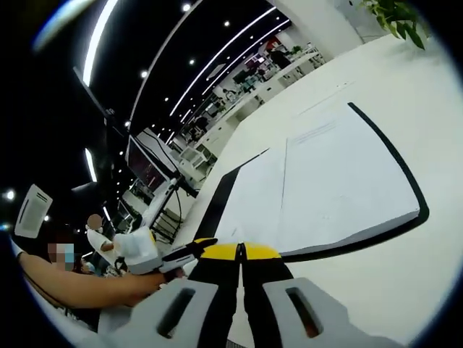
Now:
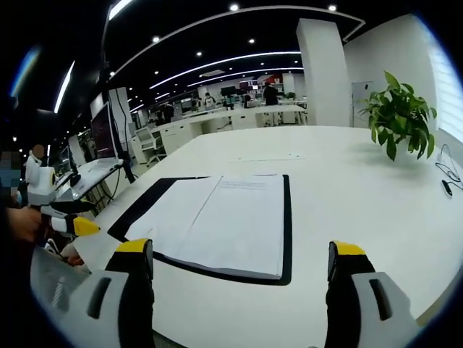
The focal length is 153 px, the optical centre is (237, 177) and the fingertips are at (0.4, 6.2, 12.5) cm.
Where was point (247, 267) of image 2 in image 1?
[377, 221]
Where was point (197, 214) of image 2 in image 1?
[282, 185]
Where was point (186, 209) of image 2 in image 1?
[266, 188]
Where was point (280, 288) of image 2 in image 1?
[426, 226]
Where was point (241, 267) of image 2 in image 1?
[371, 223]
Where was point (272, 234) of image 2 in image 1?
[382, 162]
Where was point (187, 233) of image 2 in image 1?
[281, 213]
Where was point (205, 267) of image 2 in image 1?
[324, 245]
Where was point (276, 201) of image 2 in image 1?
[360, 127]
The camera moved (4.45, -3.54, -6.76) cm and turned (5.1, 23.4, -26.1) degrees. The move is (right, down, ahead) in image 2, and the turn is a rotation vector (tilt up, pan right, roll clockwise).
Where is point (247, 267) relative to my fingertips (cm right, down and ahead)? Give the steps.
In image 1: (377, 221)
Lens distortion: too large to triangulate
Depth ≈ 20.0 cm
Right of the camera ≈ 1.4 cm
Down from the camera ≈ 13.4 cm
Offset = (right, down, depth) - fingertips = (1.4, 13.4, 20.0) - (0.4, 6.2, 12.5) = (1.0, 7.2, 7.5) cm
If I closed now, would that point be between the fingertips? no
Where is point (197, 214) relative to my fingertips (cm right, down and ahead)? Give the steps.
In image 1: (282, 185)
Lens distortion: too large to triangulate
Depth ≈ 33.3 cm
Right of the camera ≈ -9.1 cm
Down from the camera ≈ 8.3 cm
Offset = (right, down, depth) - fingertips = (-9.1, 8.3, 33.3) - (0.4, 6.2, 12.5) = (-9.5, 2.1, 20.8) cm
If I closed now, would that point be between the fingertips? no
